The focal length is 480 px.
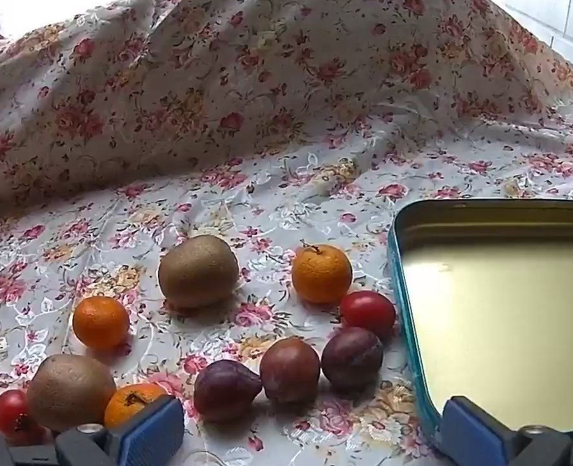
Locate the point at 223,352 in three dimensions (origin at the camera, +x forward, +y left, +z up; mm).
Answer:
(309, 42, -79)

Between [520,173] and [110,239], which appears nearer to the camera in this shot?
[110,239]

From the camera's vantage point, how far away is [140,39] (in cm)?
46.0

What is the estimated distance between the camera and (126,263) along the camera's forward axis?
1.284 feet

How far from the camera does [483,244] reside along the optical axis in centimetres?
37.1

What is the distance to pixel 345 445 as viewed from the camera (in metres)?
0.249

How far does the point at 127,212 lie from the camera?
45.3 cm

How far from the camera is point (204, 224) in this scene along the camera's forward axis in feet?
1.397

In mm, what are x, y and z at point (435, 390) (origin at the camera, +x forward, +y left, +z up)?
(270, -91, -95)

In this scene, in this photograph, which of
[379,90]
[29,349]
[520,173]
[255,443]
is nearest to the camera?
[255,443]

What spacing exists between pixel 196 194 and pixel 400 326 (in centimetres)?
24.0

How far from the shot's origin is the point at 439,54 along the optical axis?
507 mm

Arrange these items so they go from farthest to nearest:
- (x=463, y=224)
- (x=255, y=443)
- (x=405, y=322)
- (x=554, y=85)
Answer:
(x=554, y=85)
(x=463, y=224)
(x=405, y=322)
(x=255, y=443)

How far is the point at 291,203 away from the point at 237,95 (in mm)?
147

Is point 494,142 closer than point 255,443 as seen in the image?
No

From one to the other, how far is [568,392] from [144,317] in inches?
11.85

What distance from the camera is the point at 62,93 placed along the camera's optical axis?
44.9cm

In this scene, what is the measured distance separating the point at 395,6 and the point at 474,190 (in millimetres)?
228

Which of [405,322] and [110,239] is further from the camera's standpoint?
[110,239]

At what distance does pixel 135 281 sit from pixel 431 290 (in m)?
0.231

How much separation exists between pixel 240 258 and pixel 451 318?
171 mm

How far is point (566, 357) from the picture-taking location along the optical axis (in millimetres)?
277

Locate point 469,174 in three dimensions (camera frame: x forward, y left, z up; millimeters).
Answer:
(467, -187, 64)
